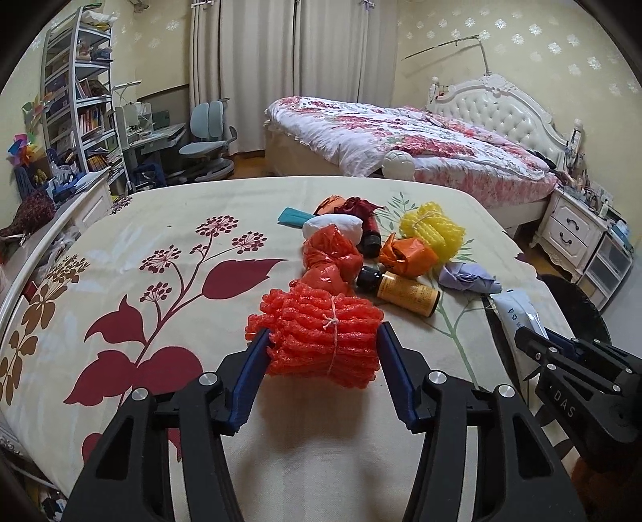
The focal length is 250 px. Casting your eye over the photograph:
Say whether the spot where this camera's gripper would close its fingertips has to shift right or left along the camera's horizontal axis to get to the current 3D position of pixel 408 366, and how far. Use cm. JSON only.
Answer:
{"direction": "right", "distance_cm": 3.1}

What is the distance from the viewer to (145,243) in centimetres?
27.2

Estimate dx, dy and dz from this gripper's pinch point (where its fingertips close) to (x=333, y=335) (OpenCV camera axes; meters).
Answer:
(0.005, -0.006, -0.024)

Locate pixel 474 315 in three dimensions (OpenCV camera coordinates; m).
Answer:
(0.144, 0.043, 0.199)

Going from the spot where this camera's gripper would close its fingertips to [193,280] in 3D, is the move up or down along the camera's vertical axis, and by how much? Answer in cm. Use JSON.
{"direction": "up", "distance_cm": 2.5}

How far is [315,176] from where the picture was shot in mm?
430

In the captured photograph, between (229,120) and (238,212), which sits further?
(229,120)

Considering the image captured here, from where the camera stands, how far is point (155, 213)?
336 mm

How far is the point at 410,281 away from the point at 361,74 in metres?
3.314

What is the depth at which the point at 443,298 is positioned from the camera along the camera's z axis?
0.705 ft

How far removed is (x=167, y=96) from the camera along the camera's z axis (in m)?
1.801

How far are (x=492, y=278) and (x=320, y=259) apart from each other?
176mm

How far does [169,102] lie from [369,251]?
2995 millimetres

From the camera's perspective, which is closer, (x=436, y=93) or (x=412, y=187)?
(x=412, y=187)

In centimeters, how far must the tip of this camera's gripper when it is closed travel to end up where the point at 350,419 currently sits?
6.2

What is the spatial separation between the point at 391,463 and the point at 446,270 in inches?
7.14

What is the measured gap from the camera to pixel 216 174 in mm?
2068

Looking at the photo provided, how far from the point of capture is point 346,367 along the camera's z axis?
0.363 ft

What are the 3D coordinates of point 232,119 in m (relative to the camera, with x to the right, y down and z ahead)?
(-1.013, -1.686, 2.258)

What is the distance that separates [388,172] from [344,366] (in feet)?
2.034

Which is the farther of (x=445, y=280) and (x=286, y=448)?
(x=445, y=280)

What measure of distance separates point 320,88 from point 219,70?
1.214 metres

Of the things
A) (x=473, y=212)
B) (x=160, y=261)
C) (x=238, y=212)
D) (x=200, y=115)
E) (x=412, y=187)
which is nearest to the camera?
(x=160, y=261)

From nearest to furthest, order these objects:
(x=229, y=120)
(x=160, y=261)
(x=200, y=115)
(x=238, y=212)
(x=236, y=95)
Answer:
(x=160, y=261) < (x=238, y=212) < (x=200, y=115) < (x=236, y=95) < (x=229, y=120)

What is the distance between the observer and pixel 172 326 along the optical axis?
18.1cm

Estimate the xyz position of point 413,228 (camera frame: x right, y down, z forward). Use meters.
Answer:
(0.100, -0.046, 0.256)

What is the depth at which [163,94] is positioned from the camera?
1.762m
